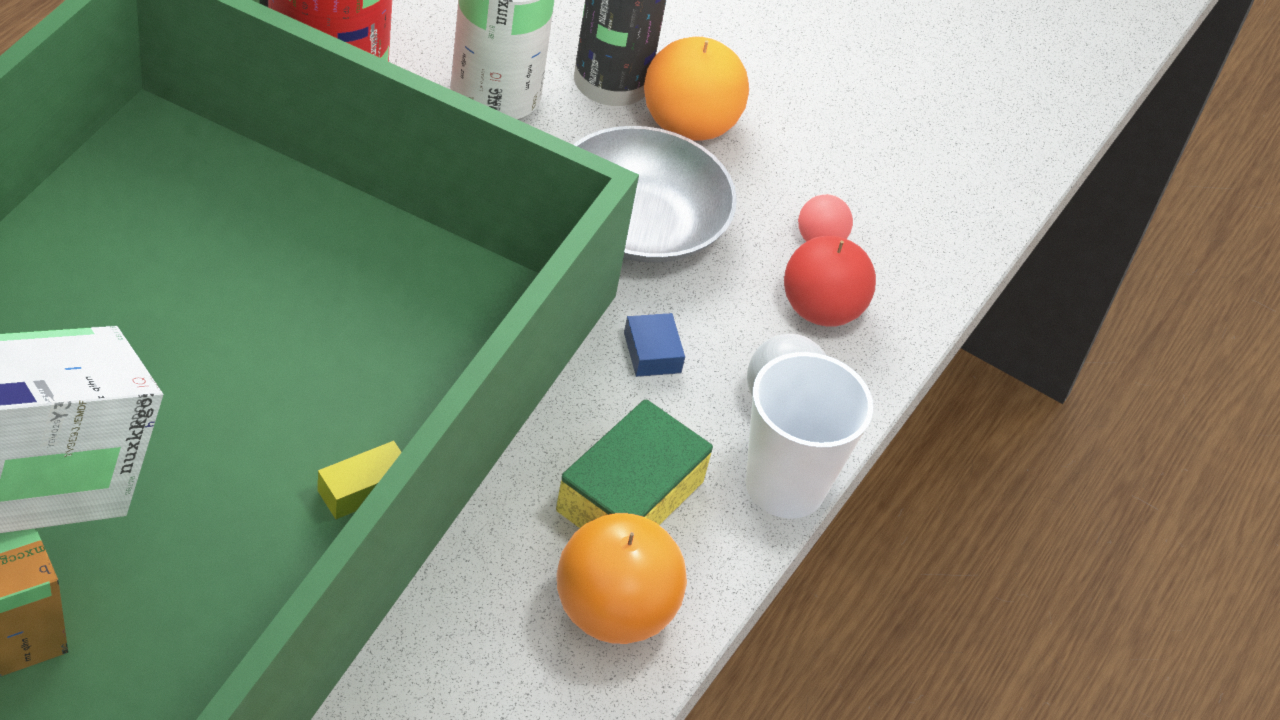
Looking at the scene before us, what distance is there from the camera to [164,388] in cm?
131.1

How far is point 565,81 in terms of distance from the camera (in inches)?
61.47

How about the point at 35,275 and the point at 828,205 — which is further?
the point at 828,205

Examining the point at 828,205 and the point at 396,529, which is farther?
the point at 828,205

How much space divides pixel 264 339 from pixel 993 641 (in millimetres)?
1085

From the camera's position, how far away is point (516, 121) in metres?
1.349

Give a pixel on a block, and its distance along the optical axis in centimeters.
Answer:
[654, 344], 137.4 centimeters

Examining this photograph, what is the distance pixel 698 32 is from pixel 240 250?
435mm

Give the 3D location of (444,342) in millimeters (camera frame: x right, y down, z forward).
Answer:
(-132, -12, 1369)

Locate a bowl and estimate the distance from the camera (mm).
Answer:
(668, 191), 1492 mm

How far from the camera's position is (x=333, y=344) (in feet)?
4.445

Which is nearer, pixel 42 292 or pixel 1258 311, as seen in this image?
pixel 42 292

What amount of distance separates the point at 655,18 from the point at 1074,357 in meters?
1.020

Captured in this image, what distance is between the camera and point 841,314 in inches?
55.10

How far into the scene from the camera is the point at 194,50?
1432 millimetres

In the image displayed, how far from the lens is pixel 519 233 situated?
4.606 feet

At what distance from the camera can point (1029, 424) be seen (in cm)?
238.3

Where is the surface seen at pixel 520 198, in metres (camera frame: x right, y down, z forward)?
(-0.081, -0.110, 1.380)

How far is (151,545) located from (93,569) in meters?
0.037
